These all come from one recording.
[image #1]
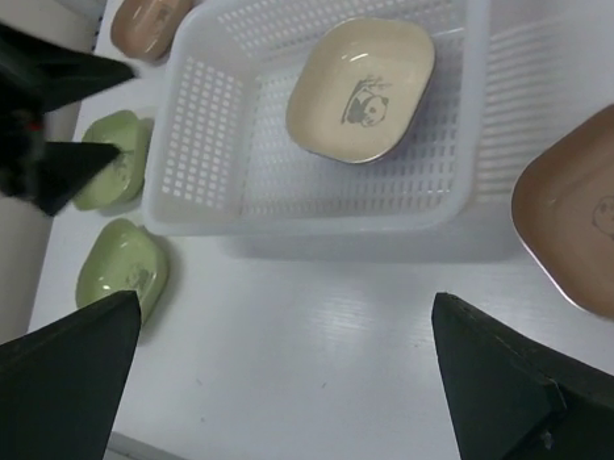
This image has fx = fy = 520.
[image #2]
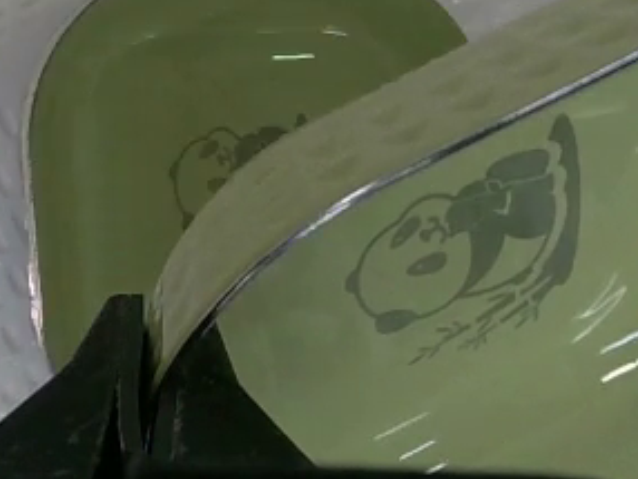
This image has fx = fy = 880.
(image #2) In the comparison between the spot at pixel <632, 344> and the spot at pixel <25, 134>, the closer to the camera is the spot at pixel <632, 344>.
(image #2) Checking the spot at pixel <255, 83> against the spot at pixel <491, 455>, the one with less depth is the spot at pixel <491, 455>.
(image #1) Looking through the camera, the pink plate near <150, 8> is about 32.0 inches away.
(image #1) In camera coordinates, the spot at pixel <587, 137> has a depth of 15.3 inches.
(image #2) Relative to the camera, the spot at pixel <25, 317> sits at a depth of 10.7 inches.
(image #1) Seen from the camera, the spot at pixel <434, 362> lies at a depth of 17.2 inches.
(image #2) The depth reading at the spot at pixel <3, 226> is 10.4 inches.
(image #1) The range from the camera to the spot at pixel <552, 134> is 16.8 inches.
